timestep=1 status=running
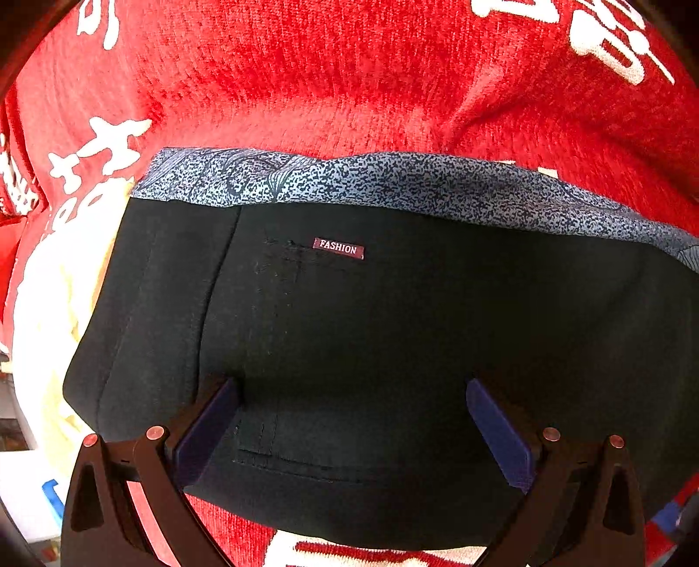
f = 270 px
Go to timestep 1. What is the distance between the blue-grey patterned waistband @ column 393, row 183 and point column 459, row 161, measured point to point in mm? 38 mm
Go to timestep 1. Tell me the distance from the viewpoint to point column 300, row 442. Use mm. 110 mm
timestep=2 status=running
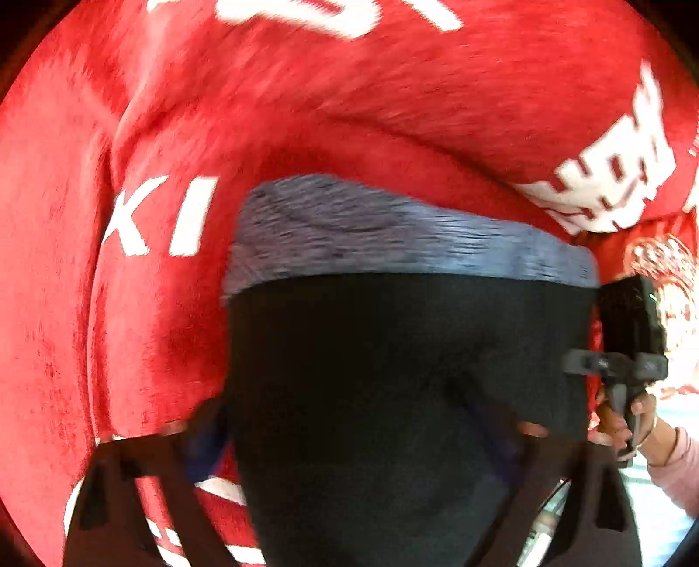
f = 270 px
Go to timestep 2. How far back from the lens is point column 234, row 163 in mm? 136 mm
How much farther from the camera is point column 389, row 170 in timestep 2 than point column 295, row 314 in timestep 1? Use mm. 51 mm
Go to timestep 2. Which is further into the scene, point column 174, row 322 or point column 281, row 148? point column 281, row 148
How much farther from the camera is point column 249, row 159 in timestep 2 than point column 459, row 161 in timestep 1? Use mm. 22 mm
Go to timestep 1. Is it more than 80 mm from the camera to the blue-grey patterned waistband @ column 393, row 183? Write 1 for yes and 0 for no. 1
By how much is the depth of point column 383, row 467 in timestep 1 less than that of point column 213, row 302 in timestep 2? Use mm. 21 mm
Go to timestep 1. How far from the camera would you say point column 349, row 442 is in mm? 109 mm
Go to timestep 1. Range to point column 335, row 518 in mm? 97 mm
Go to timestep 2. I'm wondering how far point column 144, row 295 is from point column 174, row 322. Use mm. 23 mm
